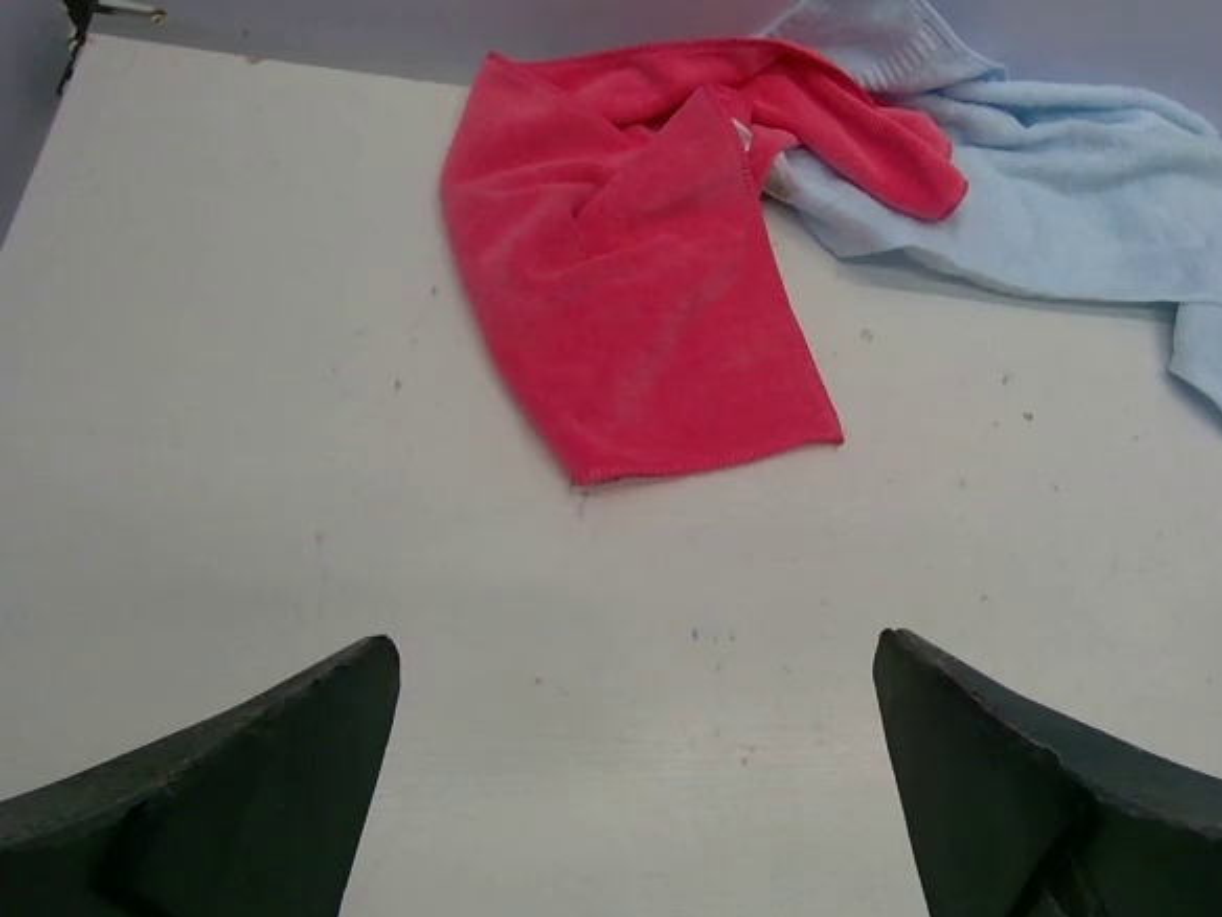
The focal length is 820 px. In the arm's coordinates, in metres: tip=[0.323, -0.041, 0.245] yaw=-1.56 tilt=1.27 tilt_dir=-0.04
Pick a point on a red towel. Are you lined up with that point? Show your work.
Red towel: pixel (601, 179)
Where the gripper would land if it went straight down: (573, 782)
Offset right in the image ~ -0.002 m
Offset up in the image ~ 0.337 m
Image right, in the arm's axes = (cos(yaw), sin(yaw)) = (cos(-1.56), sin(-1.56)) = (0.011, -1.000)
Image up, in the arm's axes = (-sin(yaw), cos(yaw)) = (1.000, 0.011)
Move = offset right * image right + offset up * image up = -0.002 * (0.011, -1.000) + 0.337 * (1.000, 0.011) = (0.337, 0.006) m
Target = tip + move = (0.323, -0.041) + (0.337, 0.006) = (0.660, -0.035) m
Length of the move = sqrt(0.337**2 + 0.006**2) = 0.337 m
Lined up (within 0.02 m)? 0.337 >= 0.02, so no
